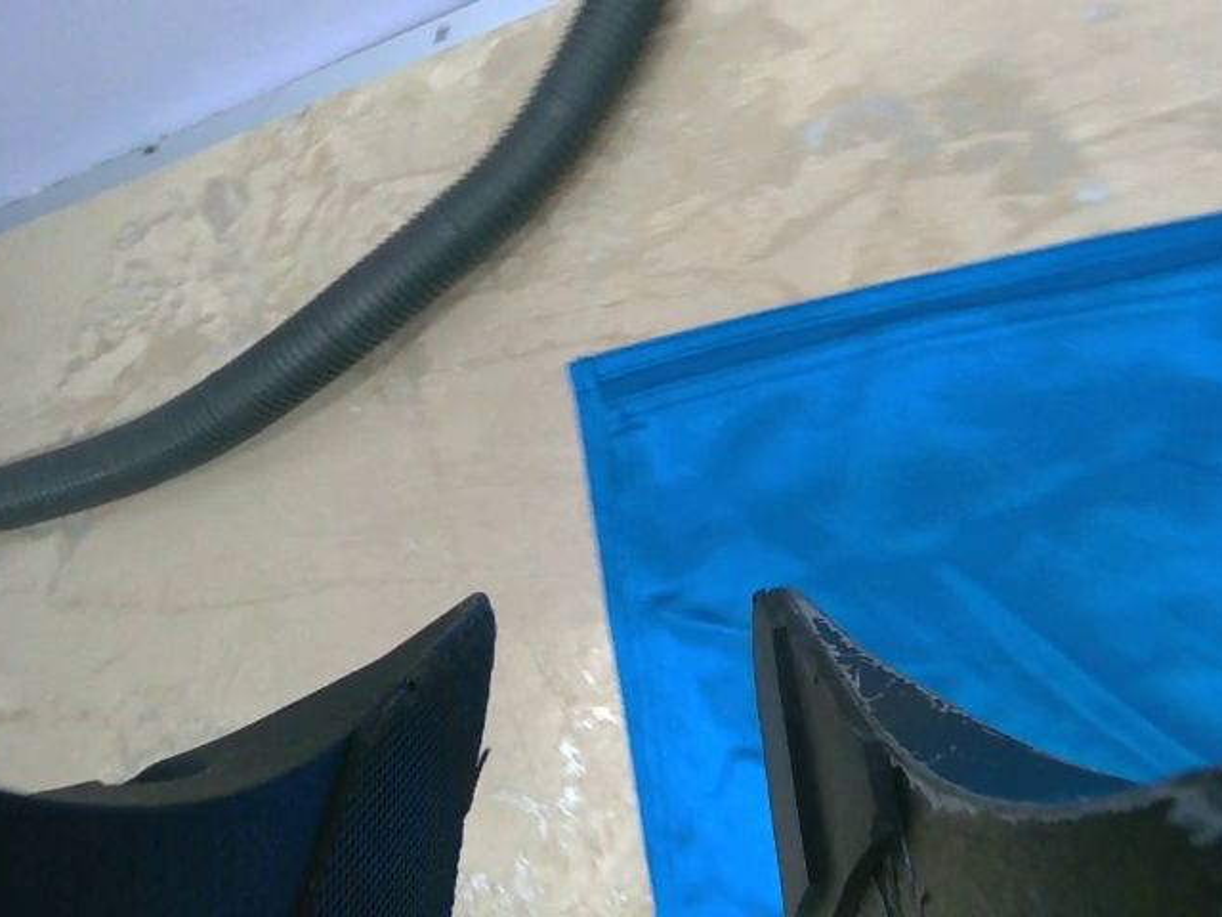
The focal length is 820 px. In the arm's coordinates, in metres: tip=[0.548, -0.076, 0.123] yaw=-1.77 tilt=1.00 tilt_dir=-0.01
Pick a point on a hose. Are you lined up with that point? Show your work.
Hose: at (107, 467)
Where the gripper would land if it went straight down: (747, 596)
Gap right in the image ≈ -0.227 m
Gap up in the image ≈ 0.044 m
Image right, in the arm's axes = (cos(yaw), sin(yaw)) = (cos(-1.77), sin(-1.77)) = (-0.198, -0.980)
Image up, in the arm's axes = (-sin(yaw), cos(yaw)) = (0.980, -0.198)
Move = gap right × image right + gap up × image up = -0.227 × (-0.198, -0.980) + 0.044 × (0.980, -0.198) = (0.088, 0.214) m
New position = tip + move = (0.548, -0.076) + (0.088, 0.214) = (0.636, 0.138) m
Distance to move = √(0.088² + 0.214²) = 0.231 m
Lined up (within 0.02 m)? 0.231 ≥ 0.02, so no
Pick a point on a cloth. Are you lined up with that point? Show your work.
Cloth: at (1091, 459)
Where the gripper would land if it went straight down: (747, 596)
Gap right in the image ≈ 0.098 m
Gap up in the image ≈ 0.037 m
Image right, in the arm's axes = (cos(yaw), sin(yaw)) = (cos(-1.77), sin(-1.77)) = (-0.198, -0.980)
Image up, in the arm's axes = (-sin(yaw), cos(yaw)) = (0.980, -0.198)
Move = gap right × image right + gap up × image up = 0.098 × (-0.198, -0.980) + 0.037 × (0.980, -0.198) = (0.017, -0.103) m
New position = tip + move = (0.548, -0.076) + (0.017, -0.103) = (0.565, -0.179) m
Distance to move = √(0.017² + (-0.103)²) = 0.104 m
Lined up (within 0.02 m)? 0.104 ≥ 0.02, so no
